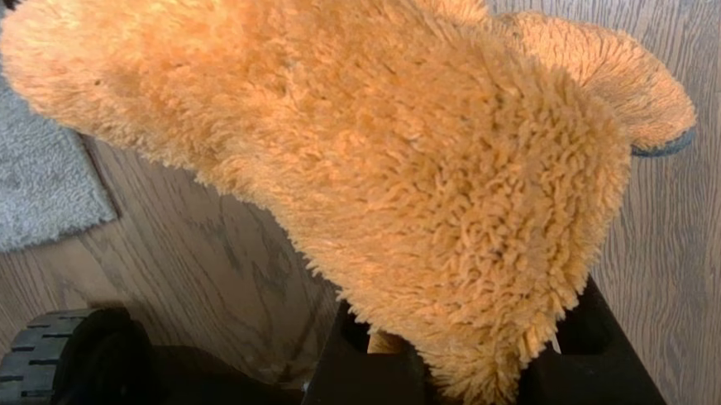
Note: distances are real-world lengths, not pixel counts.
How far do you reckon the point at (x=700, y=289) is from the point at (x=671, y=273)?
Around 3.9 cm.
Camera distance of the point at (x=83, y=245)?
The depth is 52.9 cm.
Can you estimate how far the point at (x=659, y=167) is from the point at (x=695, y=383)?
26.5 cm
